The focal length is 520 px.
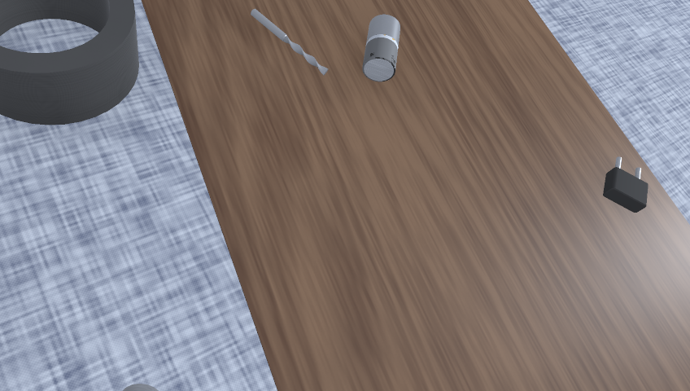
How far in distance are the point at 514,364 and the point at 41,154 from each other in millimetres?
319

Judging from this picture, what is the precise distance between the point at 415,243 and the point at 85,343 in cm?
20.6

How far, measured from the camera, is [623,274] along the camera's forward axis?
15.50 inches

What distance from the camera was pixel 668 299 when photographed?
39.4 centimetres

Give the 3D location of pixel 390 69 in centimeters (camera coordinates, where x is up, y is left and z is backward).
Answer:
(9.7, -3.5, -40.6)

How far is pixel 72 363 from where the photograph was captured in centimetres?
26.6

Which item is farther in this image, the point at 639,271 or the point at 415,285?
the point at 639,271

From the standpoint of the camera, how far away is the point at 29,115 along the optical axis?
31.5 centimetres

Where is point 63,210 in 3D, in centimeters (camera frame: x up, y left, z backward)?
(-0.9, 16.2, -30.2)

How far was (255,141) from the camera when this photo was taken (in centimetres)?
36.0

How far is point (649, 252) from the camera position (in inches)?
16.22

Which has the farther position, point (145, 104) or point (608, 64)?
point (608, 64)

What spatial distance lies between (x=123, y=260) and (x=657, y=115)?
0.49m

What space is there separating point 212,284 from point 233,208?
2.02 inches

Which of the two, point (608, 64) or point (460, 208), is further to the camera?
point (608, 64)

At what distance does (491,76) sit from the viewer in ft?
1.51

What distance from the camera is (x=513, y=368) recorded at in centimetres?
33.1
